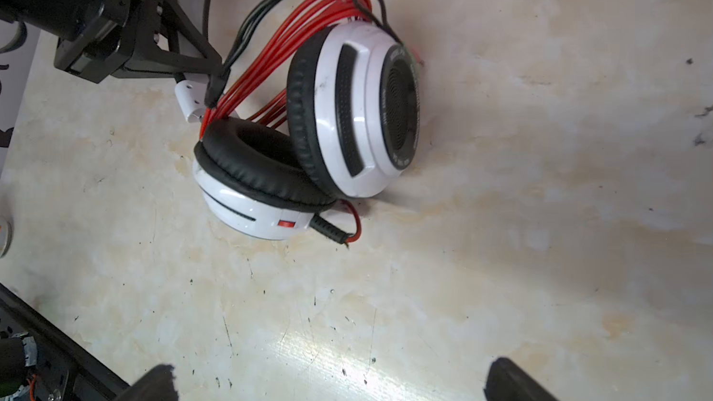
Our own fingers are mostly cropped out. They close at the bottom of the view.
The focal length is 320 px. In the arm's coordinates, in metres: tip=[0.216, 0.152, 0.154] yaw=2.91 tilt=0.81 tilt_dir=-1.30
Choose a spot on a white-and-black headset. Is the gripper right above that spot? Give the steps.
White-and-black headset: at (268, 177)
Spot straight below the gripper: (421, 316)
Gap right in the picture ≈ -0.060 m
Gap up in the picture ≈ 0.076 m
Picture right, in the arm's axes = (cos(yaw), sin(yaw)) = (cos(2.91), sin(2.91)) = (-0.973, 0.230)
Picture up, in the arm's axes = (-sin(yaw), cos(yaw)) = (-0.230, -0.973)
Move = gap right × picture right + gap up × picture up = -0.060 × (-0.973, 0.230) + 0.076 × (-0.230, -0.973) = (0.041, -0.088) m
Target = tip + move = (0.216, 0.152) + (0.041, -0.088) = (0.257, 0.064) m
Length of the move = √(0.041² + (-0.088)²) = 0.097 m
Lined up (within 0.02 m)? 0.097 ≥ 0.02, so no
